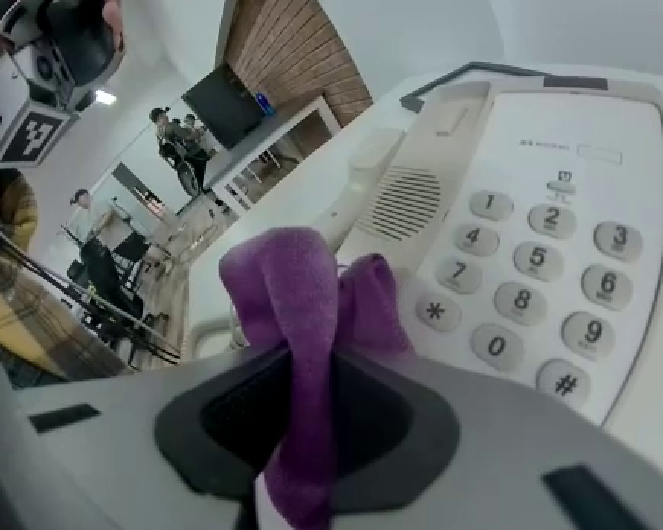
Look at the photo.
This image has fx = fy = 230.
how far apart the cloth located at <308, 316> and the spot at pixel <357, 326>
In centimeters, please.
Just about 2.6cm.
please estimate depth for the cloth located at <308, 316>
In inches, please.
It's about 4.0in away.
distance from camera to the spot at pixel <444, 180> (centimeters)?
Its depth is about 11.9cm.
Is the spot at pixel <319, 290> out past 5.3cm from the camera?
yes
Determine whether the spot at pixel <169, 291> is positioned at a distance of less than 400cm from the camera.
yes
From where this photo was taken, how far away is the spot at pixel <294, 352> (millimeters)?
I'd say 101mm.
